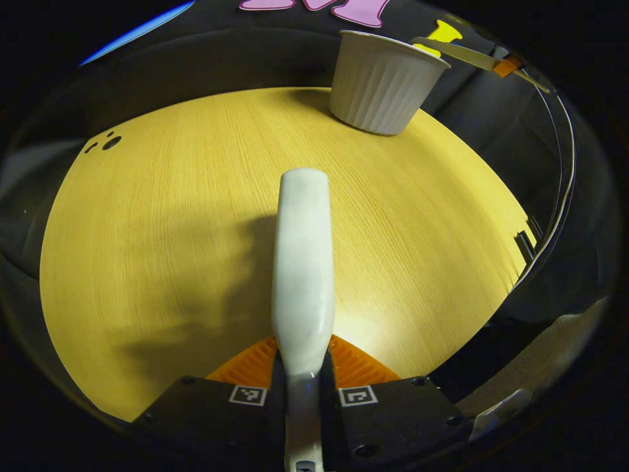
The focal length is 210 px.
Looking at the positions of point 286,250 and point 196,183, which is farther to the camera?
point 196,183

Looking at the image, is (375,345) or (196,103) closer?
(375,345)

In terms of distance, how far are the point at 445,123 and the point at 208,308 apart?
1.042 metres

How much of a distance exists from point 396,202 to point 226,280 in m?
0.242

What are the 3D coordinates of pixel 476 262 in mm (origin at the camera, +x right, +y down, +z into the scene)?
(261, 45, 259)

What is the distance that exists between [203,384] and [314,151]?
324 mm

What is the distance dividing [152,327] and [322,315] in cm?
17.8

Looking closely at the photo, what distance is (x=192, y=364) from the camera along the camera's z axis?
137 millimetres

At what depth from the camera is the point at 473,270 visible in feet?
0.823

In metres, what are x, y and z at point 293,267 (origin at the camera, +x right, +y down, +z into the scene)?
(-0.011, 0.019, 0.110)

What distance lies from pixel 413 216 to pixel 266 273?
8.32 inches

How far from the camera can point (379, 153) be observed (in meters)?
0.325

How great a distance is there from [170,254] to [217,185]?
0.365 feet

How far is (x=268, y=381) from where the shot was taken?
0.078 meters

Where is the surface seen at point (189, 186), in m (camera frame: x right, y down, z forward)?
(-0.157, -0.073, 0.224)

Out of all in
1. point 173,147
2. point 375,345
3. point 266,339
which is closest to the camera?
point 266,339

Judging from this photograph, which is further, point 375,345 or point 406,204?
point 406,204

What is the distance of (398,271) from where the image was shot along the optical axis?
0.225 metres

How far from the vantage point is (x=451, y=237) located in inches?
10.60

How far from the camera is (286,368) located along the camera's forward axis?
0.093 m

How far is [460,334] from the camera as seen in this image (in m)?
0.200

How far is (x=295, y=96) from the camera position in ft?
1.275

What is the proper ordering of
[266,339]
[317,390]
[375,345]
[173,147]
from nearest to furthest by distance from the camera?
[317,390]
[266,339]
[375,345]
[173,147]
